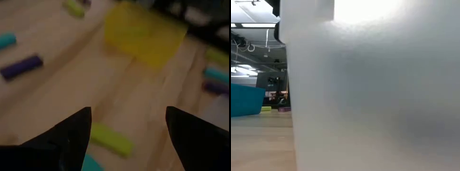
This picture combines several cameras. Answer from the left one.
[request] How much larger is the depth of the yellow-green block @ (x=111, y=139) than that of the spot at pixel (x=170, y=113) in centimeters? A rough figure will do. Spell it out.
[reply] Fifteen centimetres.
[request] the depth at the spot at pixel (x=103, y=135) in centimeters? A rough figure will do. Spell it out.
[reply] Twenty-five centimetres.
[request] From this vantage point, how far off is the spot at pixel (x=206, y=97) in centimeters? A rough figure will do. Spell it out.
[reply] Thirty-six centimetres.
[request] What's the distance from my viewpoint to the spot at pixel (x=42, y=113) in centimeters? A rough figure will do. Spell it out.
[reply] Twenty-six centimetres.
